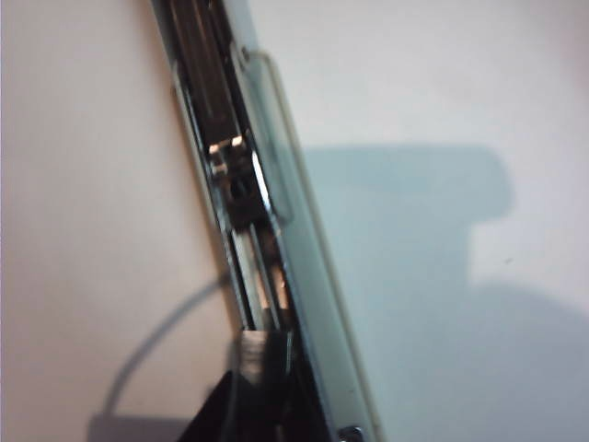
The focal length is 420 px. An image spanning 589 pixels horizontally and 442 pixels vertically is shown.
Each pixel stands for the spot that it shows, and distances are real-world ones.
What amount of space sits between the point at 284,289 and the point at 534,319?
3.11 inches

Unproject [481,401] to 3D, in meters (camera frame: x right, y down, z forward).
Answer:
(0.056, 0.056, 0.130)

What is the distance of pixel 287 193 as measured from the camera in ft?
0.450

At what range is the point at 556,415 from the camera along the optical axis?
127 mm

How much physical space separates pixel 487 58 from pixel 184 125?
10.4 cm

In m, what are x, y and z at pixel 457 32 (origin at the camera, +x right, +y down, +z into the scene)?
(0.052, -0.062, 0.139)

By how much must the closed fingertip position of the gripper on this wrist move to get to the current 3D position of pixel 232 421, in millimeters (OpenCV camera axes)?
(-5, 3, -12)

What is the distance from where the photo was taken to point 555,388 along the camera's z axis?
128 mm

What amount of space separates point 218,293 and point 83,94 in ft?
0.288

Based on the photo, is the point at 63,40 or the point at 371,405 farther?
the point at 63,40

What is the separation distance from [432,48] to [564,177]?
0.194ft

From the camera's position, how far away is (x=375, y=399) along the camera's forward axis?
0.133m

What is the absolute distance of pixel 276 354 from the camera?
0.102 meters

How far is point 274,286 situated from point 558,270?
8.8 centimetres

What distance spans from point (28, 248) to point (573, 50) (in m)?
0.197

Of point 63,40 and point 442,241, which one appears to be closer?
point 442,241

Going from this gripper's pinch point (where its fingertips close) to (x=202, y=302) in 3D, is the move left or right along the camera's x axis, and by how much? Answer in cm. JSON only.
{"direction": "left", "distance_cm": 2.4}

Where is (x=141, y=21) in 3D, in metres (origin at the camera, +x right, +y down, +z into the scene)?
(-0.057, -0.072, 0.152)

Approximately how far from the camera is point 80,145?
152mm

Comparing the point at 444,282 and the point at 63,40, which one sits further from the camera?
the point at 63,40

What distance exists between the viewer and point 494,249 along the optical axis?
0.436ft

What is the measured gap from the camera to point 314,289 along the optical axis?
135mm

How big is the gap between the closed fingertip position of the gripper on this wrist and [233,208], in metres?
0.047

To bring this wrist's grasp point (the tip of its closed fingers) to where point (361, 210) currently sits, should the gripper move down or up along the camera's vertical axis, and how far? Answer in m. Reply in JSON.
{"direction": "up", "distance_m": 0.040}

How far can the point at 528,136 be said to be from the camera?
0.440 ft
